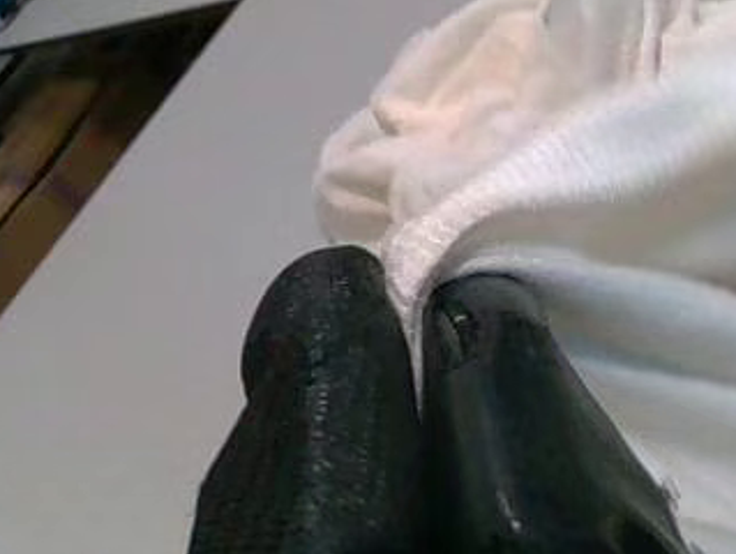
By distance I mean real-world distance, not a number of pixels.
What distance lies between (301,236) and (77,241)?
25.5 cm

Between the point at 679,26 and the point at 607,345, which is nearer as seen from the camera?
the point at 607,345

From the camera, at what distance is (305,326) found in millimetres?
77

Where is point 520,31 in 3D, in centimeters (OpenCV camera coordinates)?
(6.6, -10.7, 40.5)

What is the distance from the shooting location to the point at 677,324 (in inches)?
3.93

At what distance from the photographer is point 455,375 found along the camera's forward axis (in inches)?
2.92

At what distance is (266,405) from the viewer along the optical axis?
2.75 inches

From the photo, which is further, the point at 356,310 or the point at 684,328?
the point at 684,328

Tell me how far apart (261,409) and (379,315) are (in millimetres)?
15

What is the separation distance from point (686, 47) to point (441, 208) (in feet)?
0.77

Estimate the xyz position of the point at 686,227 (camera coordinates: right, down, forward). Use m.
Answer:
(0.033, -0.005, 0.099)

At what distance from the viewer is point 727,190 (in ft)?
0.32

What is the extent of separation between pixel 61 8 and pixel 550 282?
43.83 inches

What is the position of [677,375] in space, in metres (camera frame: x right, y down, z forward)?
(0.033, 0.011, 0.104)

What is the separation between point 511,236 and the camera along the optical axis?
3.58 inches

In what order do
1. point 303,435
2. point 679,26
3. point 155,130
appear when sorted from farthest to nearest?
point 155,130, point 679,26, point 303,435

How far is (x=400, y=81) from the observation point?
0.46 meters

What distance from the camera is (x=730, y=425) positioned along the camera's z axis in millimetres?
106

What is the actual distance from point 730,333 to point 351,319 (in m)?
0.05

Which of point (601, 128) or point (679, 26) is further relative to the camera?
point (679, 26)

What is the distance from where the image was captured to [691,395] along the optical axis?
105 mm

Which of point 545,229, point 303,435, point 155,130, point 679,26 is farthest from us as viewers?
point 155,130

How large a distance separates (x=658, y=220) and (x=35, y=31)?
1.12 m
